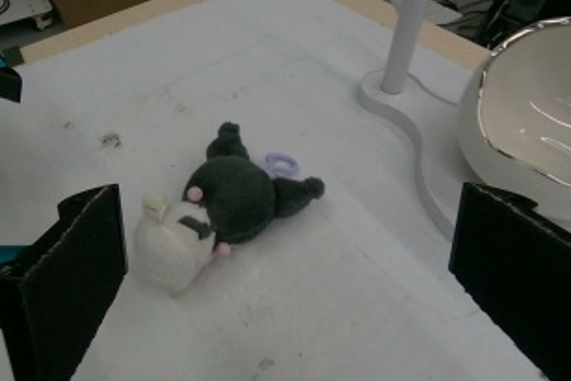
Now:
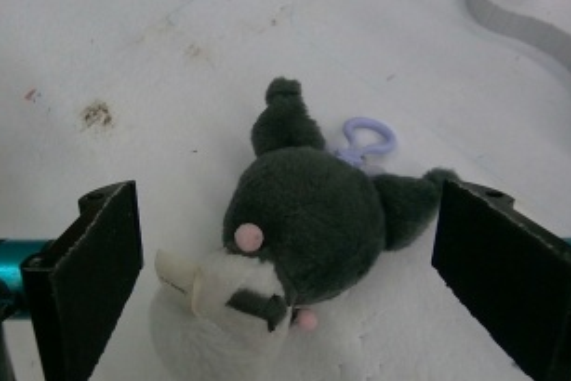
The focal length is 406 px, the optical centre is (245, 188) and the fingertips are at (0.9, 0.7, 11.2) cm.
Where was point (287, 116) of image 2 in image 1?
[228, 142]
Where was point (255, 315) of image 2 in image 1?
[192, 228]
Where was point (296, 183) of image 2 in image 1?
[224, 169]
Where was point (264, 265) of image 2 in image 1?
[201, 208]
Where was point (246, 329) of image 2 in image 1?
[186, 234]
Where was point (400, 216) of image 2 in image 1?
[284, 198]
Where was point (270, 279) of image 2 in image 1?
[203, 215]
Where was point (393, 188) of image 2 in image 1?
[282, 184]
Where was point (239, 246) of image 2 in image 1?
[188, 197]
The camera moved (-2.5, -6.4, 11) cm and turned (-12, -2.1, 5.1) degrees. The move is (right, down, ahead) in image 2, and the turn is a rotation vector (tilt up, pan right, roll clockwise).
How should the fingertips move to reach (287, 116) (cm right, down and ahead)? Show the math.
Same point in image 1: (228, 142)
Lens distortion: small
Corrected for the turn = (228, 142) rotated by (12, 2.1, -5.1) degrees = (234, 54)
Parallax in y = 54 - 116 = -62 px
Pixels from centre = 54 - 188 = -134 px
Depth = (focal length × move down - pixels from centre × move ahead) / parallax = (406 × (-6.4) - (-134) × 11) / (-62) = (-2598.4 - (-1474)) / (-62) = -1124.4 / (-62) = 18.1 cm
Right of the camera = (x - centre x) × depth / focal length = (287 - 245) × 18.1 / 406 = 1.9 cm
Down from the camera = (y - centre y) × depth / focal length = (116 - 188) × 18.1 / 406 = -3.2 cm
Offset = (right, down, depth) - fingertips = (1.9, -3.2, 18.1) - (0.9, 0.7, 11.2) = (1.0, -3.9, 6.9) cm
Between the fingers? no
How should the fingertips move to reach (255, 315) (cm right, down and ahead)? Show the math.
Same point in image 1: (192, 228)
Lens distortion: small
Corrected for the turn = (192, 228) rotated by (12, 2.1, -5.1) degrees = (207, 147)
Parallax in y = 147 - 315 = -168 px
Pixels from centre = 147 - 188 = -41 px
Depth = (focal length × move down - pixels from centre × move ahead) / parallax = (406 × (-6.4) - (-41) × 11) / (-168) = (-2598.4 - (-451)) / (-168) = -2147.4 / (-168) = 12.8 cm
Right of the camera = (x - centre x) × depth / focal length = (255 - 245) × 12.8 / 406 = 0.3 cm
Down from the camera = (y - centre y) × depth / focal length = (315 - 188) × 12.8 / 406 = 4.0 cm
Offset = (right, down, depth) - fingertips = (0.3, 4.0, 12.8) - (0.9, 0.7, 11.2) = (-0.6, 3.3, 1.6) cm
Between the fingers? no
